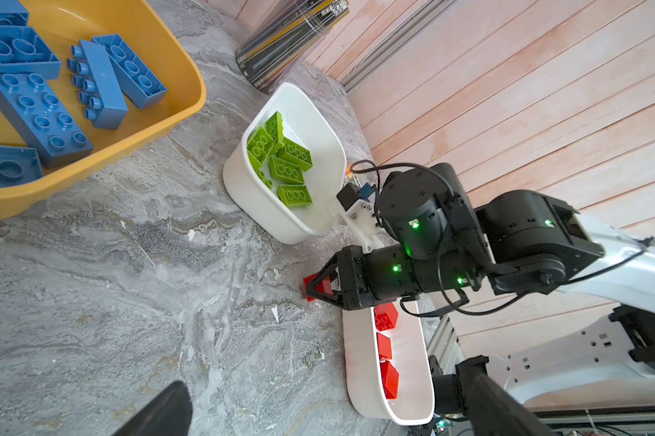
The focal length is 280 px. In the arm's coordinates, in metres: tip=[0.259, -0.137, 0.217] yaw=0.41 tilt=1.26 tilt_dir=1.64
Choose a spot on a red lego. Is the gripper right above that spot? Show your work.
Red lego: at (326, 285)
Going straight down, the gripper lands at: (118, 434)
Gap right in the image ≈ 0.181 m
Gap up in the image ≈ 0.166 m
Image right, in the arm's axes = (cos(yaw), sin(yaw)) = (cos(0.41), sin(0.41)) = (0.917, 0.399)
Image up, in the arm's axes = (-sin(yaw), cos(yaw)) = (-0.399, 0.917)
Move = gap right * image right + gap up * image up = 0.181 * (0.917, 0.399) + 0.166 * (-0.399, 0.917) = (0.100, 0.224) m
New position = tip + move = (0.259, -0.137) + (0.100, 0.224) = (0.359, 0.087) m
Length of the move = sqrt(0.100^2 + 0.224^2) = 0.245 m
Lined up (within 0.02 m)? 0.245 >= 0.02, so no
